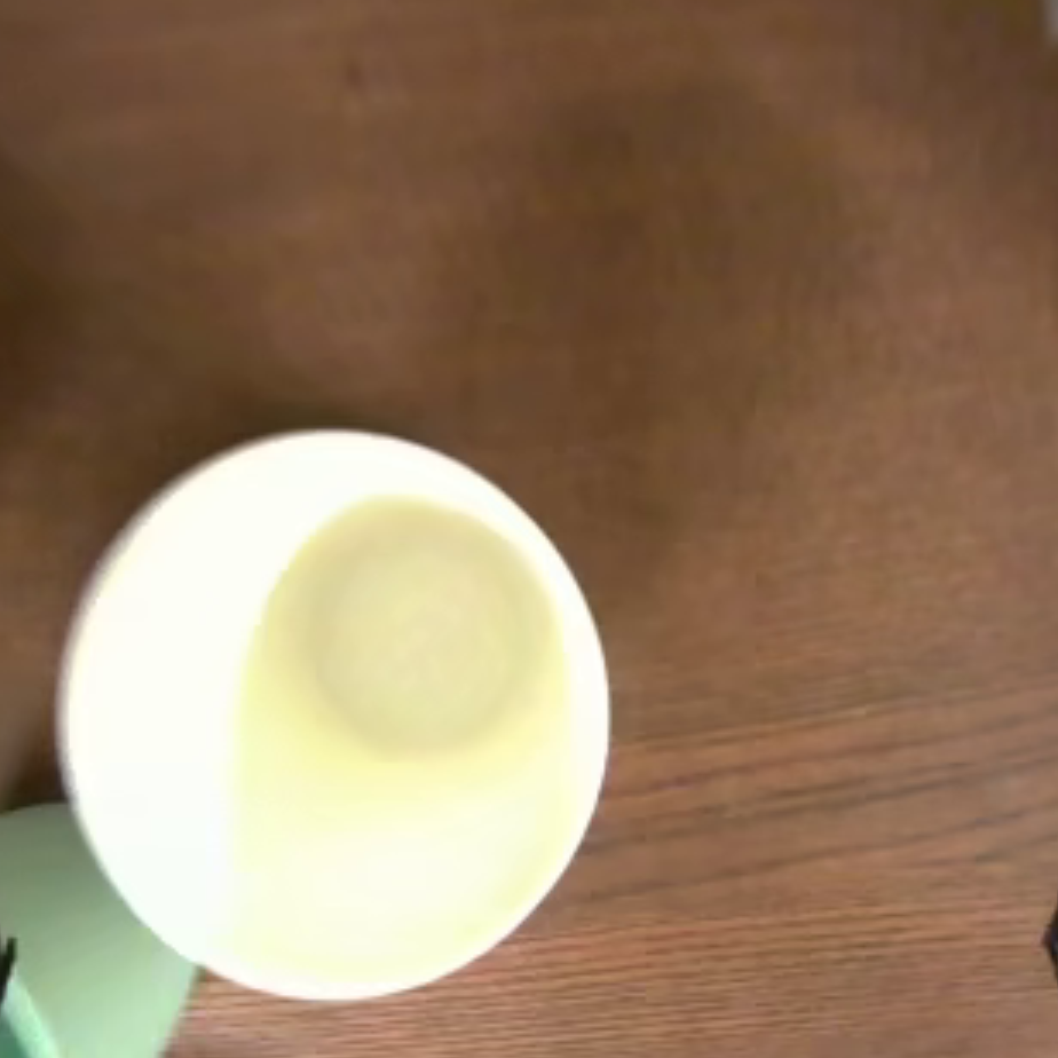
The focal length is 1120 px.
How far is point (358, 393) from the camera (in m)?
0.241
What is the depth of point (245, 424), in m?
0.243
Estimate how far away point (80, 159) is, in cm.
24.6
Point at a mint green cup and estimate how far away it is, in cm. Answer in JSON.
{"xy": [97, 987], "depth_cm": 18.0}
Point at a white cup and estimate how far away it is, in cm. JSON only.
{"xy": [341, 712], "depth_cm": 23.9}
